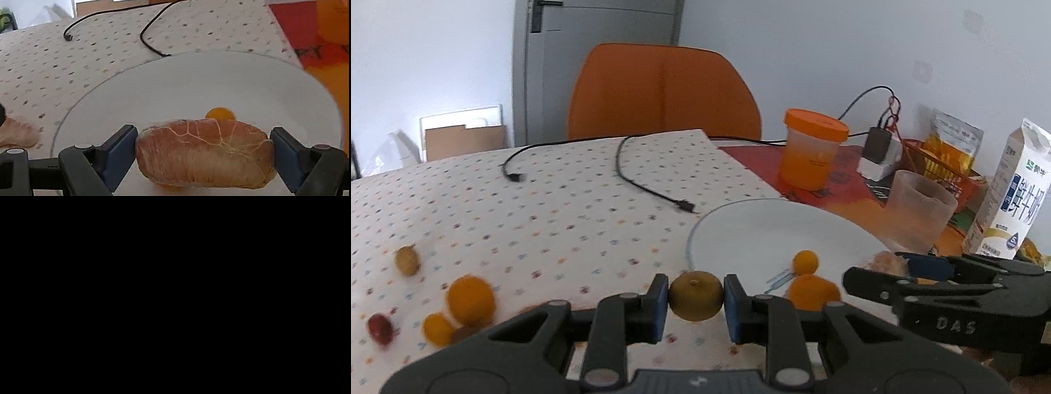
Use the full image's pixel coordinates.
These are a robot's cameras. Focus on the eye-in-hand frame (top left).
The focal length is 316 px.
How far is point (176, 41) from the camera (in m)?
0.42
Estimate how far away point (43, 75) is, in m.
0.38
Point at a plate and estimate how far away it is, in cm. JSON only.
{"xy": [196, 90], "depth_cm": 28.2}
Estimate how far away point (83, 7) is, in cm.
170.9
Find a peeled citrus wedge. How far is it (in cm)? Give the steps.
Position in the image: (205, 154)
Edges: (135, 151), (273, 155)
Span in pixels = √((273 - 135)² + (155 - 151)²) = 138 px
Physical span ≈ 5.5 cm
Distance = focal length · physical span / span in pixels = 316 · 5.5 / 138 = 12.6 cm
